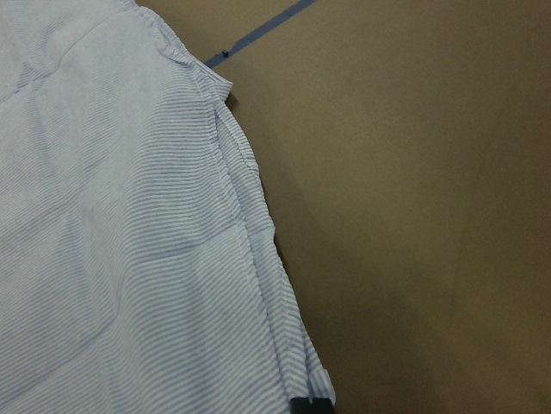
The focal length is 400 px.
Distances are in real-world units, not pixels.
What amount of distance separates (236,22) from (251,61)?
1.75 inches

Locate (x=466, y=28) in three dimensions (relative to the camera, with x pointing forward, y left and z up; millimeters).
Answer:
(255, -122, 114)

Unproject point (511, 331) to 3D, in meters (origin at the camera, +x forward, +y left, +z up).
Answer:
(0.183, -0.108, -0.058)

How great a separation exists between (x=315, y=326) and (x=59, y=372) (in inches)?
6.01

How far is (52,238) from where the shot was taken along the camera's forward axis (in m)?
0.267

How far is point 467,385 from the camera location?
0.591ft

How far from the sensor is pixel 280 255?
0.757ft

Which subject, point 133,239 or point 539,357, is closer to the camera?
point 539,357

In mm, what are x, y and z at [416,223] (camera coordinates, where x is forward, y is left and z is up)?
(215, -75, -10)

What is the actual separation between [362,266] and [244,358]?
0.256ft

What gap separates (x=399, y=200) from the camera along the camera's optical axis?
22.3cm

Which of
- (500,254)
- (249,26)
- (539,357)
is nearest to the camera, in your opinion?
(539,357)

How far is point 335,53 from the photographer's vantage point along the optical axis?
27.6 centimetres

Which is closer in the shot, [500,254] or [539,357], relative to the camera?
[539,357]

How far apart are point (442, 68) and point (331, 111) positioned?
0.073 metres

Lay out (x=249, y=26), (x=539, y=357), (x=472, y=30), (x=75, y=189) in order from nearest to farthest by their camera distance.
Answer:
1. (x=539, y=357)
2. (x=472, y=30)
3. (x=75, y=189)
4. (x=249, y=26)

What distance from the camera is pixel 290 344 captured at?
0.597ft

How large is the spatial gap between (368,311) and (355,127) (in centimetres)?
11.2

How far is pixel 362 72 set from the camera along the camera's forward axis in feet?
0.864

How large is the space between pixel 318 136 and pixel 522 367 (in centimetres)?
16.2

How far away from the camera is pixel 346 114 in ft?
0.834

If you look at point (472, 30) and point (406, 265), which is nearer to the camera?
point (406, 265)

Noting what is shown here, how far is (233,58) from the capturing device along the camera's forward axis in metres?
0.299
